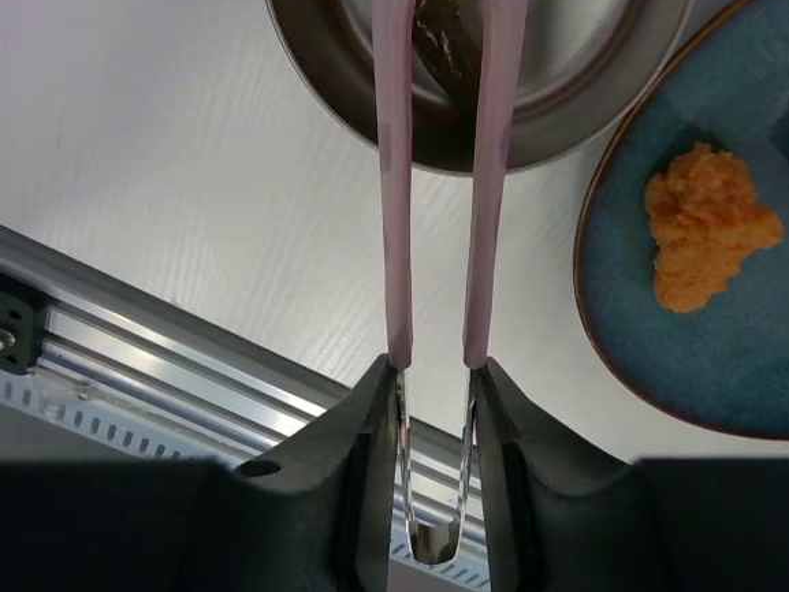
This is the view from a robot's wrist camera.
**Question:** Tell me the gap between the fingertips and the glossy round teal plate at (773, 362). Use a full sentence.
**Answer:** Measured at the fingertips, my distance to the glossy round teal plate is 18.3 cm.

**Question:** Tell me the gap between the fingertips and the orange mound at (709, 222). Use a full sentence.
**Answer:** Measured at the fingertips, my distance to the orange mound at (709, 222) is 10.0 cm.

